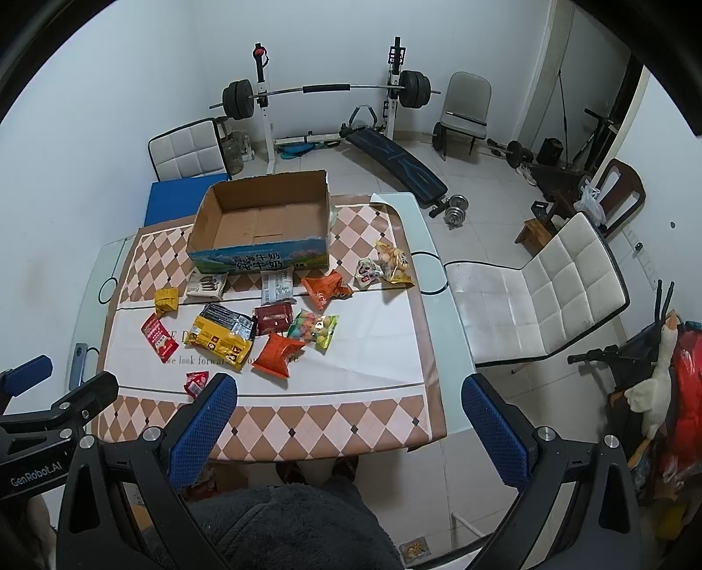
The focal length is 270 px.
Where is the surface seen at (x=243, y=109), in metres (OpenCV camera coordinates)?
(-0.755, -1.340, 1.482)

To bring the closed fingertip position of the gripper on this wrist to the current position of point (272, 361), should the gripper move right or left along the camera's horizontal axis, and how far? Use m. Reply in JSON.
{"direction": "left", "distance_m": 0.152}

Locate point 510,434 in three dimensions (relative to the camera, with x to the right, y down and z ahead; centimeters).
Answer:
(5.6, 4.8, 7.3)

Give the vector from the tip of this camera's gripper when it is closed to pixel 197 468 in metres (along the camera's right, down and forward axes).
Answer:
(-0.059, 0.029, -0.054)

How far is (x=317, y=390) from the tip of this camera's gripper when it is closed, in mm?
417

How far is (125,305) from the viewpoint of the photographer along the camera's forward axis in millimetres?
596

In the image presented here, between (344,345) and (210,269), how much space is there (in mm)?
380

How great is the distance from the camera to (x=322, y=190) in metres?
0.708

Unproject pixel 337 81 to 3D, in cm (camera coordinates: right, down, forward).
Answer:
(-9.4, -174.3, 166.7)

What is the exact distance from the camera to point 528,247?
5.260ft

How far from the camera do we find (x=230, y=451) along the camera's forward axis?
0.444m

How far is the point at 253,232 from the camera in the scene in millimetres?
710

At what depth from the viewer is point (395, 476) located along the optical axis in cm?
98.9

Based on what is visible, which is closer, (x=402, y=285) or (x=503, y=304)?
(x=402, y=285)

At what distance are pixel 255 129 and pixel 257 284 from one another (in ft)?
6.938

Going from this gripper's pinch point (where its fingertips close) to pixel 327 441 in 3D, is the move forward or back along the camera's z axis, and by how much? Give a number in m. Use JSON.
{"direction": "forward", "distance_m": 0.337}

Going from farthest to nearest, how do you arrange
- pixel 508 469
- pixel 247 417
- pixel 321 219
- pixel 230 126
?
pixel 230 126 > pixel 321 219 > pixel 247 417 > pixel 508 469

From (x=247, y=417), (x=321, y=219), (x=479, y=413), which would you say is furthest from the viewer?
(x=321, y=219)

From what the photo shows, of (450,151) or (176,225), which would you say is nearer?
(176,225)

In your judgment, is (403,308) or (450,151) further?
(450,151)

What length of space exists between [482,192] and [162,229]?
86.70 inches

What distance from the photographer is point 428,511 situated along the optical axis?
2.928 feet

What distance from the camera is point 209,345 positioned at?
520 millimetres

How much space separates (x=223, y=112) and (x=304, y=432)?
2.456 m

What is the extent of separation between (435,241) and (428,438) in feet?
4.601

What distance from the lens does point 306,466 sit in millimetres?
1022

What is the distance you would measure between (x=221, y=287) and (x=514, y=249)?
1.835m
